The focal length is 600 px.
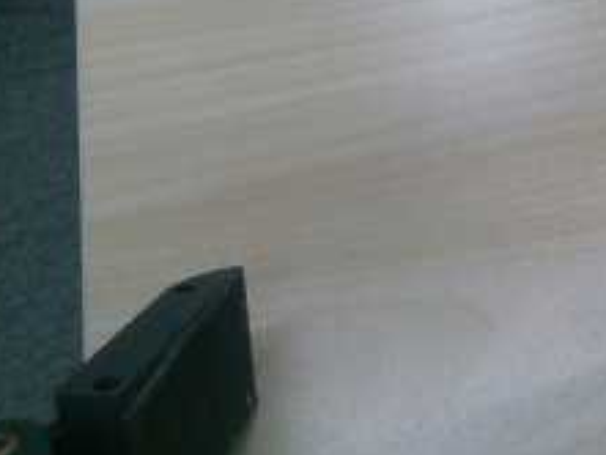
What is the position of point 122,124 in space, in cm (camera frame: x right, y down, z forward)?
(-4.0, -2.3, 14.5)

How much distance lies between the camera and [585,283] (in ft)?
0.35

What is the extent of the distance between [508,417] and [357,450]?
2.6 cm

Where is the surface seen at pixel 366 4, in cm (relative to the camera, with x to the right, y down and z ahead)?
(1.7, -5.8, 15.7)

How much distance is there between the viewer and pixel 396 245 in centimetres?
11.6

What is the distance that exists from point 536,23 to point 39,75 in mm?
1213

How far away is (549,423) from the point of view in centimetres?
9.3

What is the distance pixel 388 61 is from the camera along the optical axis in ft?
0.47

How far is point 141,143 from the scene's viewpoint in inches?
5.53

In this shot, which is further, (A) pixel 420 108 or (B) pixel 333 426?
(A) pixel 420 108

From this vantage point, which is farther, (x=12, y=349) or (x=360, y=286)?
(x=12, y=349)

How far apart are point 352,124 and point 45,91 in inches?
46.05

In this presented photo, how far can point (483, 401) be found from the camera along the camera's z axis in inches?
3.81

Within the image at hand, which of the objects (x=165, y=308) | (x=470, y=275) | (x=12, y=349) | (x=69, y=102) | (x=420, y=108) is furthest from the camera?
(x=69, y=102)

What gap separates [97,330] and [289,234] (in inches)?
1.52

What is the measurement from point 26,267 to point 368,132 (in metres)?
0.94

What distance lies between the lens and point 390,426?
0.10 metres

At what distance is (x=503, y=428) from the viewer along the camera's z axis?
94mm

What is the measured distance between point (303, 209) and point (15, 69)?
49.49 inches

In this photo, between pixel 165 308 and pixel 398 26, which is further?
pixel 398 26

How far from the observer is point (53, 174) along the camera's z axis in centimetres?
107.1

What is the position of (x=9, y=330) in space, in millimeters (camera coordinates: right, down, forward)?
(-408, 148, 919)

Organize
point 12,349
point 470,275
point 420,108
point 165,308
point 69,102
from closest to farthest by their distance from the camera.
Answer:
point 165,308 → point 470,275 → point 420,108 → point 12,349 → point 69,102
